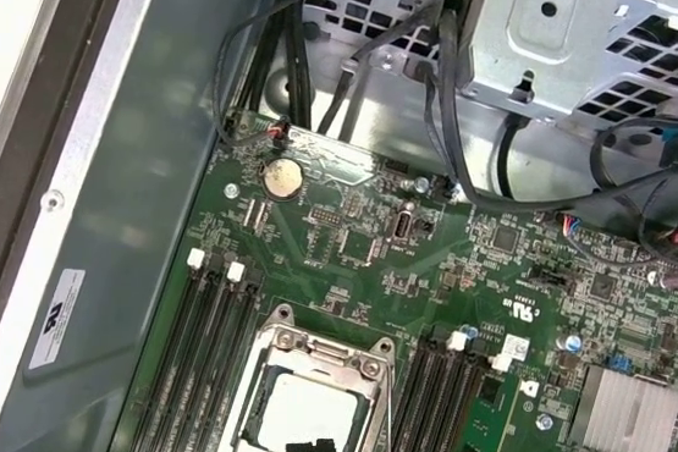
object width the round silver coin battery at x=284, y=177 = 21 millimetres.
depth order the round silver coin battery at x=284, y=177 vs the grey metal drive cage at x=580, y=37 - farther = The round silver coin battery.
